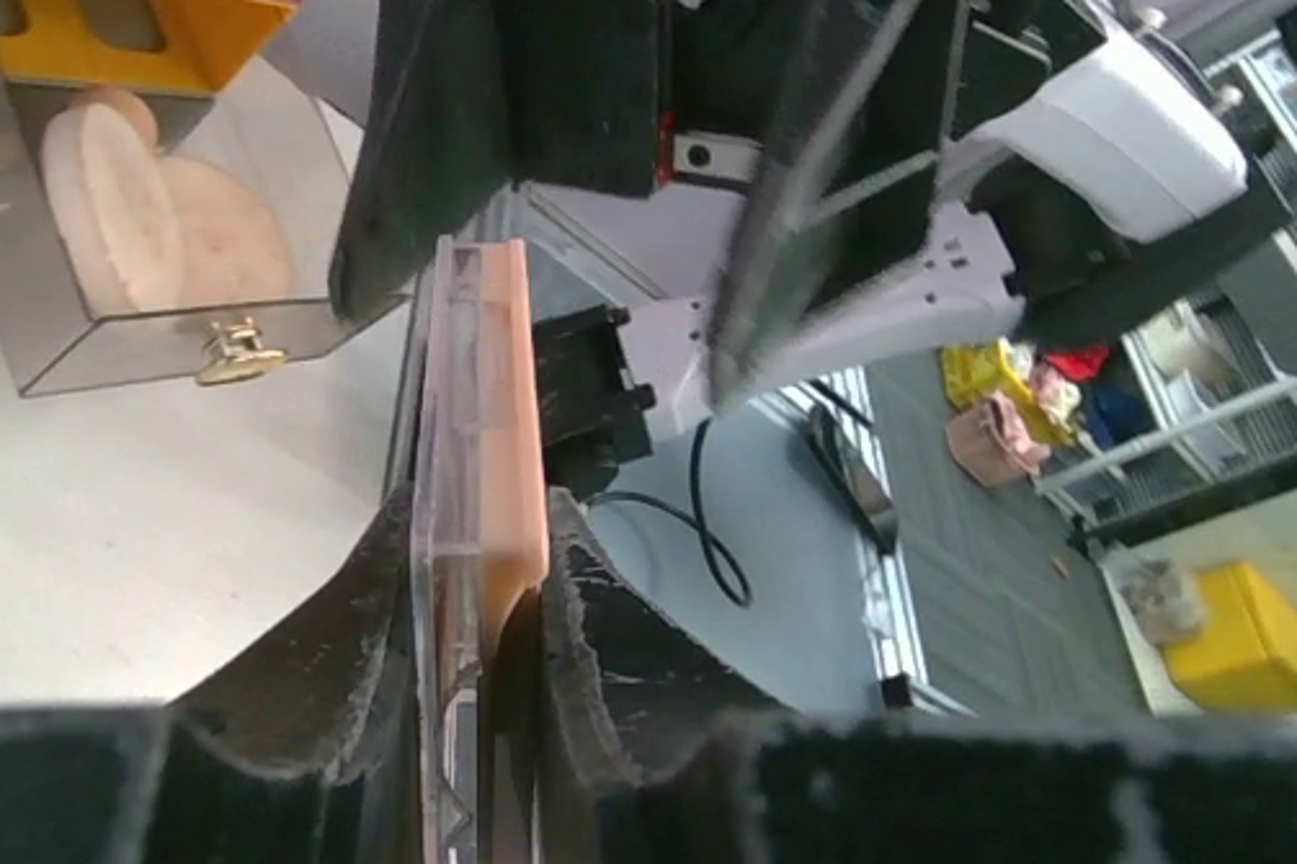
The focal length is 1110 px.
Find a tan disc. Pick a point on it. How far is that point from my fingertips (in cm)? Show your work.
Where the fingertips would meet: pixel (484, 505), depth ≈ 14.9 cm
Tan disc: pixel (114, 212), depth ≈ 41.6 cm
Forward = object depth − fingertip depth = 41.6 − 14.9 = 26.7 cm
Right of the fingertips ≈ -14.2 cm
Down from the fingertips ≈ -7.8 cm
Straight-line distance = √(forward² + right² + down²) = √(26.7² + (-14.2)² + (-7.8)²) = 31.2 cm
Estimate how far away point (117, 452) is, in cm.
52.0
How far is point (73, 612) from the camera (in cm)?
46.8
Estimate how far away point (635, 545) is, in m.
0.770
